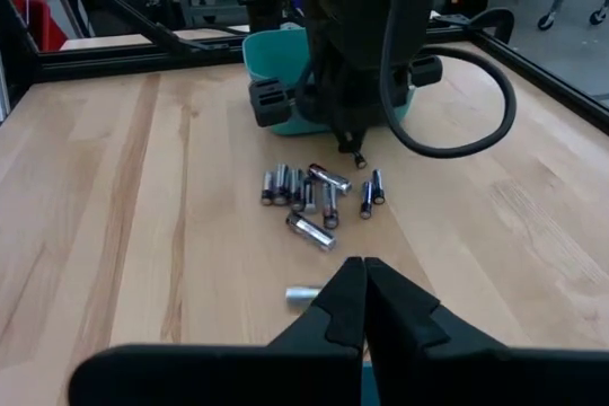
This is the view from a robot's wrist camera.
Is the small battery @ column 300, row 224 to the left of the robot's fingers?
Answer: Yes.
Name the horizontal side of the thin dark cylindrical battery @ column 365, row 209, as seen in the picture, where the gripper is.
Answer: Left.
